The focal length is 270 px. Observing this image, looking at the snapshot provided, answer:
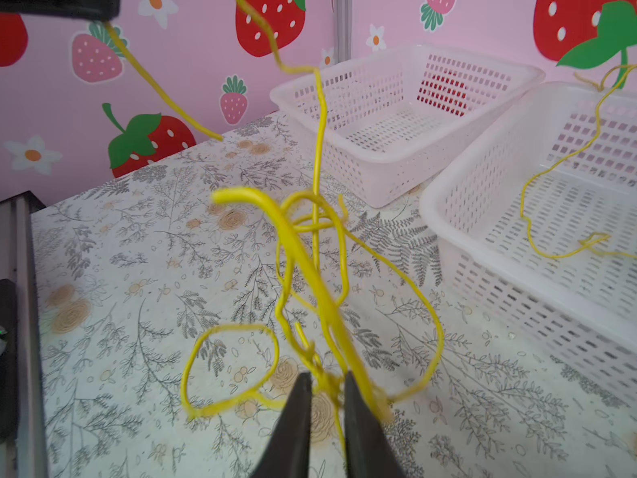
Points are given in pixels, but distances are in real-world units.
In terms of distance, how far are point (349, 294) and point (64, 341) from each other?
0.30 m

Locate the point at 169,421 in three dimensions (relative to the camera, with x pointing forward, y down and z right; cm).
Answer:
(23.7, 14.4, -12.5)

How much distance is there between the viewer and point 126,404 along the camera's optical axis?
0.25m

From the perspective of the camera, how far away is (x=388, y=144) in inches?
18.72

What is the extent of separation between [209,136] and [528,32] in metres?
0.62

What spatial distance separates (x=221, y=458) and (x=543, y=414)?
0.836 feet

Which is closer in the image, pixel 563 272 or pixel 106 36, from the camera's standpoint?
pixel 563 272

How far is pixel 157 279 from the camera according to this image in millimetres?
337

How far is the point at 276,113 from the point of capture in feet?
2.00

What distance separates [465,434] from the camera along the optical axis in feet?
0.69

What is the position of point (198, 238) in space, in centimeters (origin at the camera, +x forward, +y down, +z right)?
(37.5, -0.1, -16.3)

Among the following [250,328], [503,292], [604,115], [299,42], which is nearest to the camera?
[503,292]

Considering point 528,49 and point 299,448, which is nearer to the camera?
point 299,448

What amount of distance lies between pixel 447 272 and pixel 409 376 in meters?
0.10

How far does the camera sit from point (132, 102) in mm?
504

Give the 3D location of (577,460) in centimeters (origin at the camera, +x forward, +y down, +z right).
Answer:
(19.2, 14.9, 18.6)

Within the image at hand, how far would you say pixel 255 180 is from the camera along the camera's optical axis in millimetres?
451

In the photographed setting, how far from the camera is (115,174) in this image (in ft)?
1.80

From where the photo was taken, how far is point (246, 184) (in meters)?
0.45

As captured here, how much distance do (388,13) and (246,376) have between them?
27.77 inches

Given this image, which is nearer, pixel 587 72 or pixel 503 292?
pixel 503 292

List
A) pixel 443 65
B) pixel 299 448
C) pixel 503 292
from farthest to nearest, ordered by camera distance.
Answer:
pixel 443 65, pixel 503 292, pixel 299 448

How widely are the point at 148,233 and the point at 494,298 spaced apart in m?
0.43
